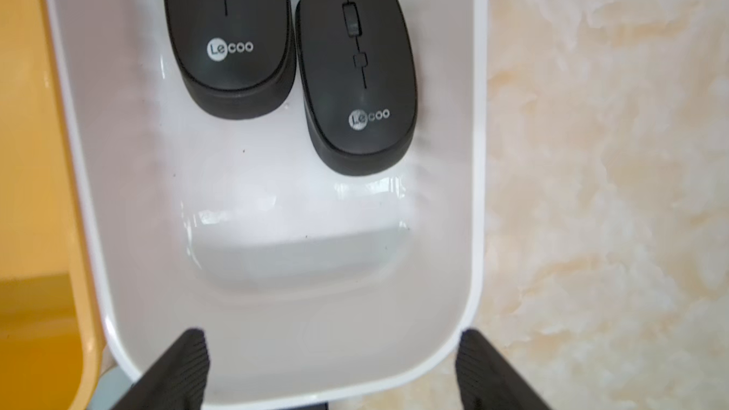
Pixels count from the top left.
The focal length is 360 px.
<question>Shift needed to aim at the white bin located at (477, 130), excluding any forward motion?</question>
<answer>Right by 6 cm and up by 3 cm</answer>
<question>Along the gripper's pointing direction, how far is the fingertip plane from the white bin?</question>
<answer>8 cm</answer>
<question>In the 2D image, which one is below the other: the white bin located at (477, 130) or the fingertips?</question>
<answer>The fingertips</answer>
